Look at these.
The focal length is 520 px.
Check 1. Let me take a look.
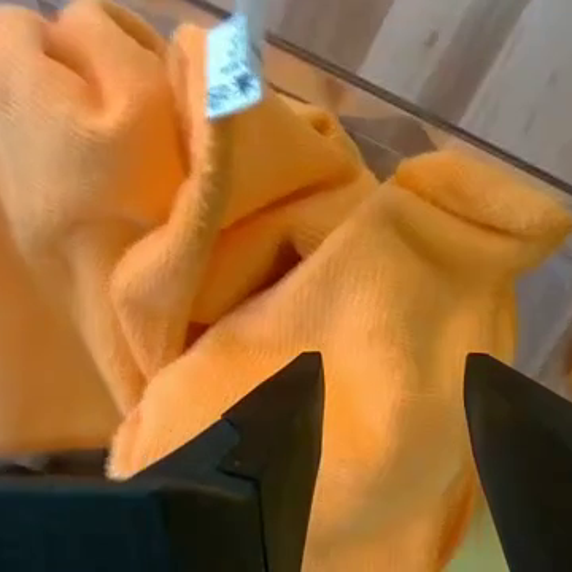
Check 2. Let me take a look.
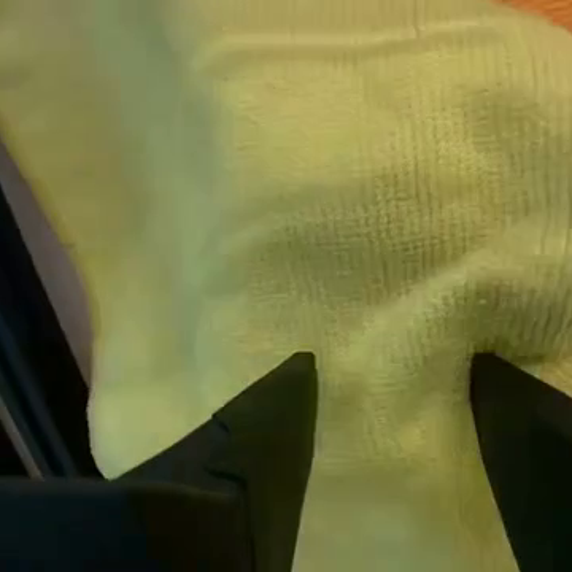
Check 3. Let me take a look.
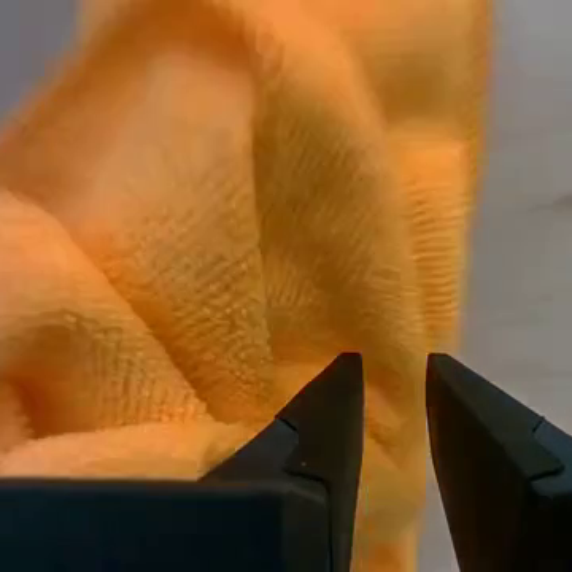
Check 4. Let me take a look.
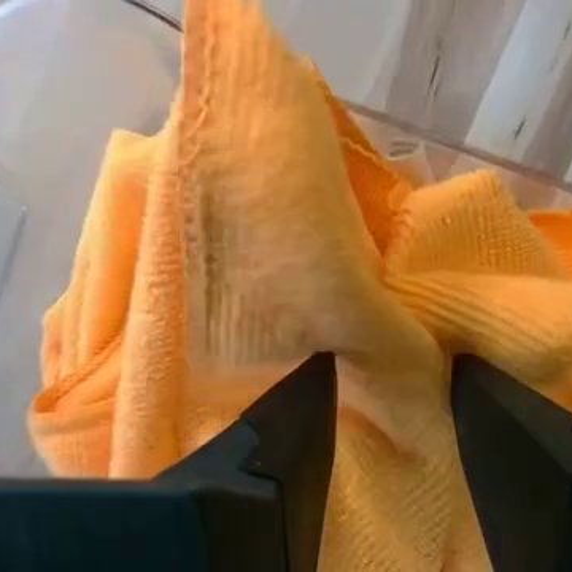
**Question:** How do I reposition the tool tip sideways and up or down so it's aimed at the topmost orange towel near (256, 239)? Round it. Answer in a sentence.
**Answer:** The sideways and vertical offset from the gripper's axis to the topmost orange towel near (256, 239) is 3 cm to the left and 3 cm up.

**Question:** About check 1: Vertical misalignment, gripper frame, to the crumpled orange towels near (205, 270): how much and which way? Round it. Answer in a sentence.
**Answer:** On the wrist cam picture, the crumpled orange towels near (205, 270) are away from where the fingers aim, vertically, by 1 cm up.

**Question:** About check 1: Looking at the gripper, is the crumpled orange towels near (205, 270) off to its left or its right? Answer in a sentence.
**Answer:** In the photo, the crumpled orange towels near (205, 270) are found to the left of the gripper.

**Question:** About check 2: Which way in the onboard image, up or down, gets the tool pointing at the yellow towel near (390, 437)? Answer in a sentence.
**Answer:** For the jaws to point directly at the yellow towel near (390, 437), the camera frame direction is down.

